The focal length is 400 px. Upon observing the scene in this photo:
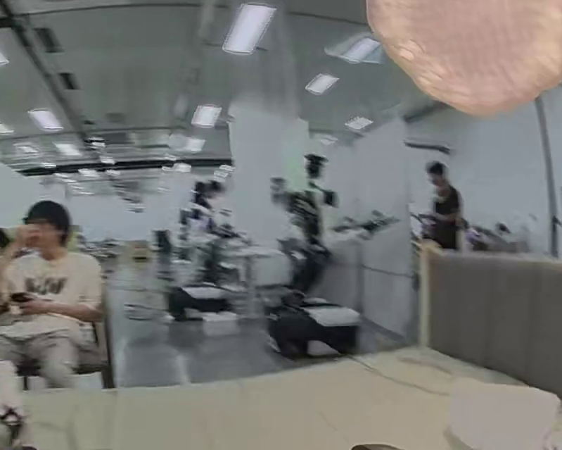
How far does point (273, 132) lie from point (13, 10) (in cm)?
427.2

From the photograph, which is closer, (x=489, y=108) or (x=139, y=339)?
(x=489, y=108)

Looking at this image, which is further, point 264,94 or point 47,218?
point 264,94

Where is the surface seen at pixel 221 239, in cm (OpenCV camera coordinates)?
(-66.4, 15.5, 442.3)

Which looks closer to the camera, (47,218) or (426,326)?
(426,326)

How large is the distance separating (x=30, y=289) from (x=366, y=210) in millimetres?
2974

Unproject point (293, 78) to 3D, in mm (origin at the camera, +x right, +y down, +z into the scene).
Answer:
(289, -2512, 6665)

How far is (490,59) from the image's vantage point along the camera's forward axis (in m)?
1.34

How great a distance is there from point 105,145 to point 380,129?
598.8 centimetres

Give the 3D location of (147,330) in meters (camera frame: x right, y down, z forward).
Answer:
(-1.360, 1.087, 3.839)

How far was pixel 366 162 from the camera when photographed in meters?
3.70

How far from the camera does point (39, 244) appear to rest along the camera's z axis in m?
1.63

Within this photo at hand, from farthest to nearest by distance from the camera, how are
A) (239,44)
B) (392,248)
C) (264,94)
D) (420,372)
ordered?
1. (264,94)
2. (239,44)
3. (392,248)
4. (420,372)

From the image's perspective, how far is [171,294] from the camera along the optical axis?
423.2 centimetres

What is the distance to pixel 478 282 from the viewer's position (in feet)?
3.89

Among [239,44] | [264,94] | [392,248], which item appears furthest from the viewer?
[264,94]

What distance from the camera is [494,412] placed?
2.365 feet

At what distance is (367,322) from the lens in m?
3.81

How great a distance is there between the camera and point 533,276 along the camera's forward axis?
0.99m

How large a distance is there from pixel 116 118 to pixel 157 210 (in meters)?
2.34

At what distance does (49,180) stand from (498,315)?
293.96 inches

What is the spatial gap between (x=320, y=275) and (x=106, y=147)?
19.912 ft

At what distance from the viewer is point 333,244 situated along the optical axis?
295.6 centimetres
